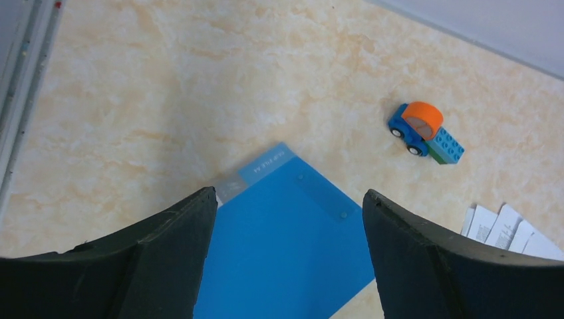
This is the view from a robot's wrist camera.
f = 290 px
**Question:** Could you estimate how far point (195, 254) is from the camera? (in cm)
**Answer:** That's 11.9 cm.

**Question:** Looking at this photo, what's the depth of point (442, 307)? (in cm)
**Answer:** It's 7.1 cm away.

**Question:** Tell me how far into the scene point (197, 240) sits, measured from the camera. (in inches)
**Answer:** It's roughly 4.8 in from the lens.

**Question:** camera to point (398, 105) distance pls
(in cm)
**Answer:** Depth: 53.2 cm.

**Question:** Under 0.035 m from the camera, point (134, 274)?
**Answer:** no

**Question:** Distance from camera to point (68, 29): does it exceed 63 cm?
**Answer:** no

